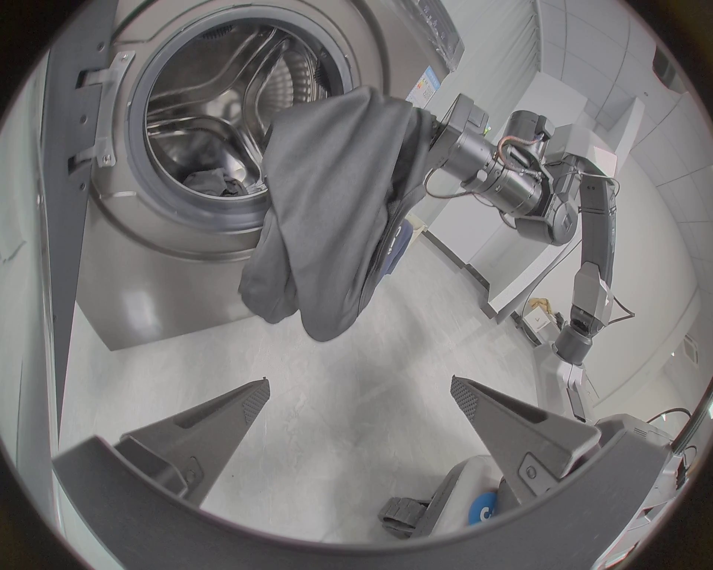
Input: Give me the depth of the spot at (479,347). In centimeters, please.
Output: 109.1 centimeters
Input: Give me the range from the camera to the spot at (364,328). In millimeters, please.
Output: 712 millimeters
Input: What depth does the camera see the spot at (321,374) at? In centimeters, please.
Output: 49.8 centimeters
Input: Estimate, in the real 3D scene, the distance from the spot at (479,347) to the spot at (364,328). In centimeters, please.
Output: 89.9 centimeters
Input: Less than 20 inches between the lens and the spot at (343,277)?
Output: Yes
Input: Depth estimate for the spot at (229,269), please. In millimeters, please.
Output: 334 millimeters
